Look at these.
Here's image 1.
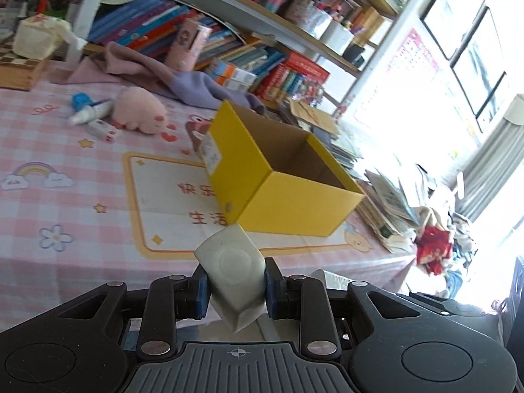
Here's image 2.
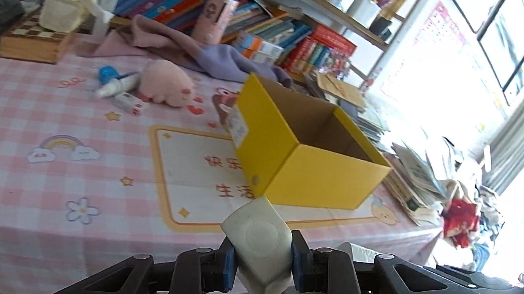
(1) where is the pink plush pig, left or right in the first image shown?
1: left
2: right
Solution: 1
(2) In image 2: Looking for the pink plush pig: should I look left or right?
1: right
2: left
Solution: 2
